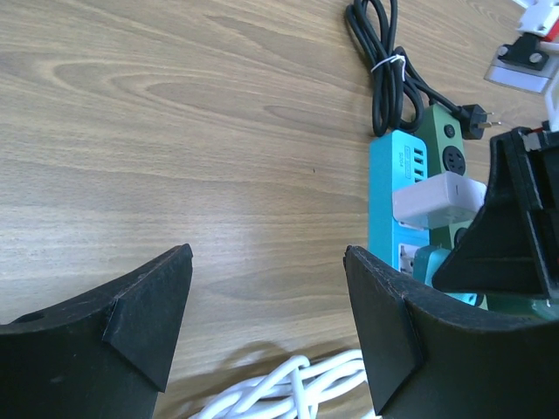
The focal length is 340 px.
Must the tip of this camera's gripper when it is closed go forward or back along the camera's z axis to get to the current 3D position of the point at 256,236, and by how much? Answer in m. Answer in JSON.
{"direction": "forward", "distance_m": 0.118}

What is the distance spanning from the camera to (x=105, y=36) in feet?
0.78

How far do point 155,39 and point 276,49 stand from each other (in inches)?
4.23

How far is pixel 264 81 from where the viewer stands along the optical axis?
0.30m

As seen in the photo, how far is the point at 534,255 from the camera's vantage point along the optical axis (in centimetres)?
19.4

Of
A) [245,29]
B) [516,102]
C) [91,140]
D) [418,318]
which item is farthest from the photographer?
[516,102]

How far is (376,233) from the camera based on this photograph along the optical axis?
317 millimetres

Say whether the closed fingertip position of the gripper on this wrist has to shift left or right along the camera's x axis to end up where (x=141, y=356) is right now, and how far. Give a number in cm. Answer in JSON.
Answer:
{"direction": "left", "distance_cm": 3.5}

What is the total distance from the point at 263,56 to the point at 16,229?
0.752 ft

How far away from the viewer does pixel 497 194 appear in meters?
0.21

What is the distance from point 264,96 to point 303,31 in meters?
0.09

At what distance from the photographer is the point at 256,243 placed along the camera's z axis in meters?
0.27

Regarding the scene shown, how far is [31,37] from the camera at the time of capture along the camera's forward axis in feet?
0.71

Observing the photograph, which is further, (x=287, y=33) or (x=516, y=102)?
(x=516, y=102)

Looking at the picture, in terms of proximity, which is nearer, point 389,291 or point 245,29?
point 389,291

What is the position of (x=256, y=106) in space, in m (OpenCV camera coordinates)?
(-0.022, -0.091, 0.289)

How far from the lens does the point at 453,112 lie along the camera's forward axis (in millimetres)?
378

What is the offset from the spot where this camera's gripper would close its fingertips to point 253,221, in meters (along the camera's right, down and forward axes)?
(-0.016, -0.011, 0.120)

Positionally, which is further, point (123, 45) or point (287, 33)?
point (287, 33)

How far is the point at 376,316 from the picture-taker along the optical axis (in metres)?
0.11

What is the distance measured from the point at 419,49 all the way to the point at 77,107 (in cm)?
39.0

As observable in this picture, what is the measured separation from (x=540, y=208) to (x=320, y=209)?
15.9 cm

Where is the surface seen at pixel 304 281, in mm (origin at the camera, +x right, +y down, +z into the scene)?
(18, 55, 282)

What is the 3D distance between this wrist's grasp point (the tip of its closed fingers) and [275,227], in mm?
128

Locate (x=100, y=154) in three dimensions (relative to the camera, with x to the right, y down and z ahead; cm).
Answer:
(-11.9, -3.9, 22.3)

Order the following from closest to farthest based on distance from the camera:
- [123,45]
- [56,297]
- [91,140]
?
[56,297] < [91,140] < [123,45]

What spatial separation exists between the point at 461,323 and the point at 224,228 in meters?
0.21
